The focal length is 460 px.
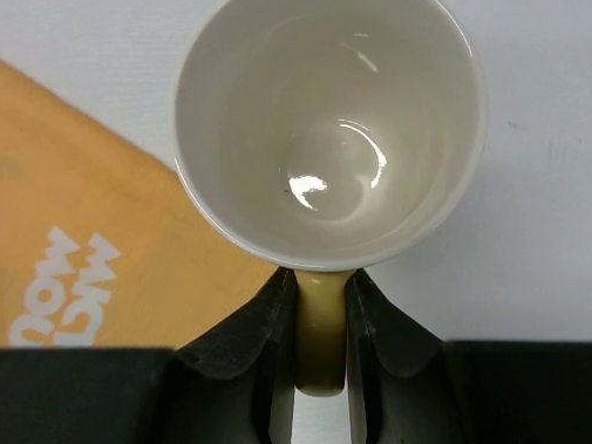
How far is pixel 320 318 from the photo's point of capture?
122mm

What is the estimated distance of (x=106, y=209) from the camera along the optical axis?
322 millimetres

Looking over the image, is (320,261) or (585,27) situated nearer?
(320,261)

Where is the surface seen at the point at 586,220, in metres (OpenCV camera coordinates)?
(0.193, -0.001, 0.294)

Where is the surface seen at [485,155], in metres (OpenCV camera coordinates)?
(0.129, -0.046, 0.306)

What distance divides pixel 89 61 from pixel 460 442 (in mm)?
373

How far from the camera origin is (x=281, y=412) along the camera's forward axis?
0.090m

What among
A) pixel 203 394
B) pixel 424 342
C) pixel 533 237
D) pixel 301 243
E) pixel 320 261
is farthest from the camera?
pixel 533 237

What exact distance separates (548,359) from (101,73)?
1.195 ft

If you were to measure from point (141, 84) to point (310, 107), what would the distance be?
0.218 metres

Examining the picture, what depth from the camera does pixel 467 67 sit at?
0.111 meters

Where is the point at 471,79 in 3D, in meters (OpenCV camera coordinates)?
(0.043, -0.035, 0.110)

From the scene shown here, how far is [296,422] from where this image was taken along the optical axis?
292 mm

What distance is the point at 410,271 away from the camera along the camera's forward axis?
299 millimetres

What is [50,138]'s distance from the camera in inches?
13.09

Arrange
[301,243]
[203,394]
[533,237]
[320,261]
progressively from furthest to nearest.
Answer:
[533,237] > [301,243] > [320,261] > [203,394]

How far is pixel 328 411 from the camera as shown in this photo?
291mm

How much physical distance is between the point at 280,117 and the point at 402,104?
0.042 meters

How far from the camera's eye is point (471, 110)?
0.111m

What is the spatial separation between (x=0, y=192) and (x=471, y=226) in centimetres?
32.4

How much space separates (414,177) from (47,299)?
274mm

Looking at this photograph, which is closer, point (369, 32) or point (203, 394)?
point (203, 394)
